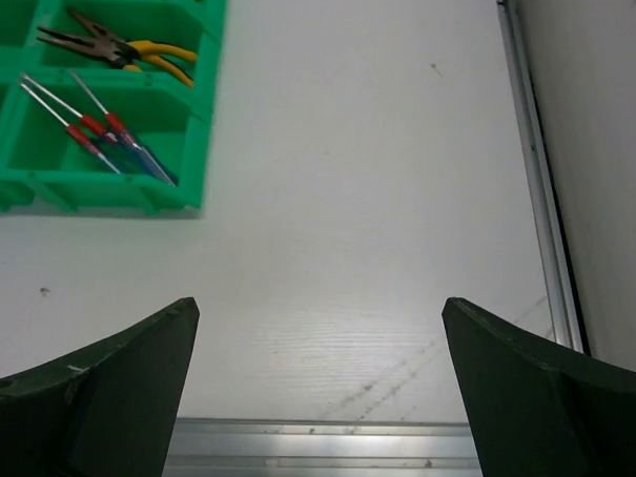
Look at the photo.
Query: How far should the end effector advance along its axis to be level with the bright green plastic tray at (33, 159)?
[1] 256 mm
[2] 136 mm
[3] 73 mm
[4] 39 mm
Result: [1] 256 mm
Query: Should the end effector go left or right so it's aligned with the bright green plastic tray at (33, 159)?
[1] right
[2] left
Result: [2] left
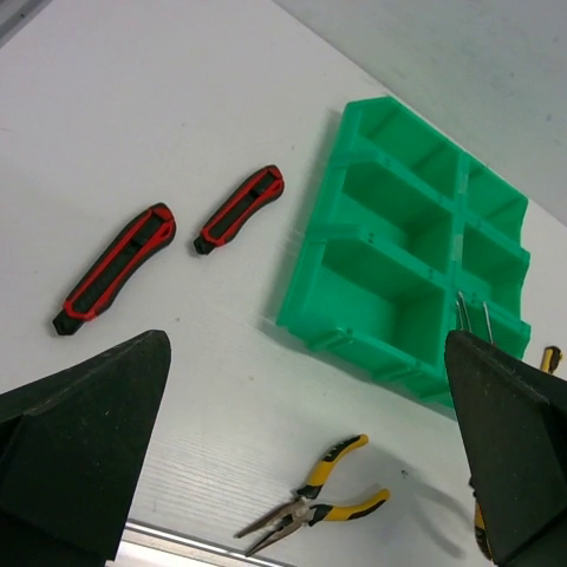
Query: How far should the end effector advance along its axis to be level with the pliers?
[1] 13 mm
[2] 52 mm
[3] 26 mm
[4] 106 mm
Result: [3] 26 mm
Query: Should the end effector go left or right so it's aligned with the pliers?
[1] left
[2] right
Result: [1] left
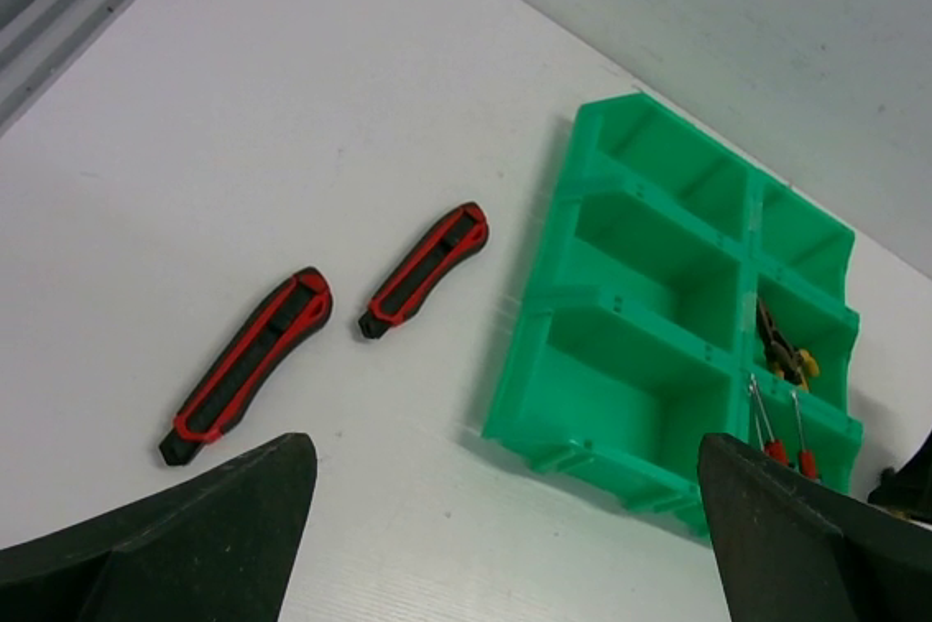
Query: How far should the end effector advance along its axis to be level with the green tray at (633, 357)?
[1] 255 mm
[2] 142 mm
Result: [1] 255 mm
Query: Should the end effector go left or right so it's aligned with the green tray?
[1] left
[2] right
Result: [2] right
